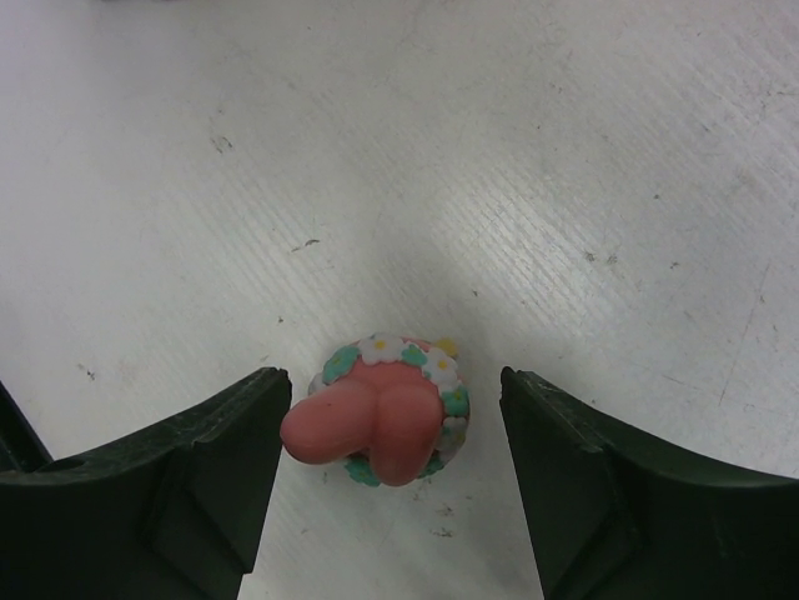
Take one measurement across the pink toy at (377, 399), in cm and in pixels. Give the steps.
Physical size ≈ 3.8 cm
Opposite edges: (369, 484), (383, 336)
Size in pixels = sqrt((383 - 369)^2 + (484 - 336)^2) = 149 px
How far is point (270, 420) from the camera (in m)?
0.13
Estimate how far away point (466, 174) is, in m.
0.17
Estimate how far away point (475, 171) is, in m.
0.17
